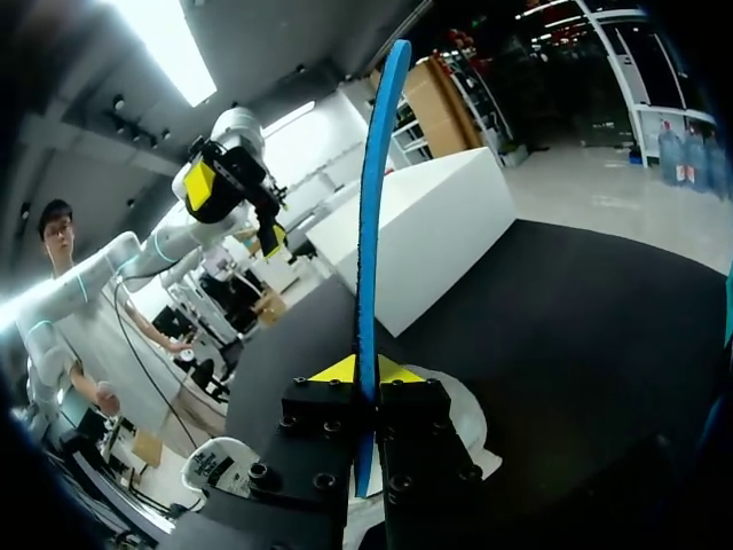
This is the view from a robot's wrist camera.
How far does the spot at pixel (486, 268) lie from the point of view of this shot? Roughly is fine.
33 cm.
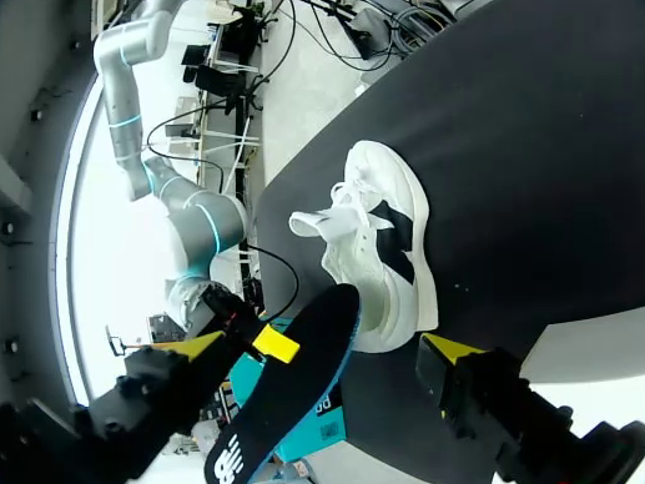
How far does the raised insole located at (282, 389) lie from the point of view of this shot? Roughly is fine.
20 cm.
